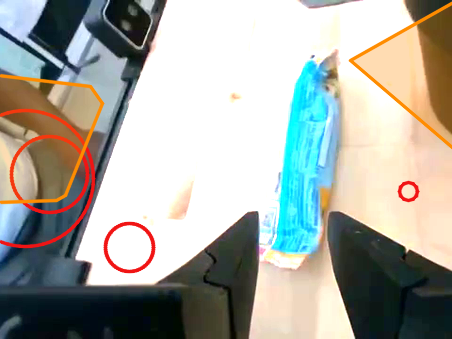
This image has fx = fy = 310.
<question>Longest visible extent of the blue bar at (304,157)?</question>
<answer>Approx. 124 millimeters</answer>
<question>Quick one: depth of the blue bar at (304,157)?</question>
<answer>Approx. 162 millimeters</answer>
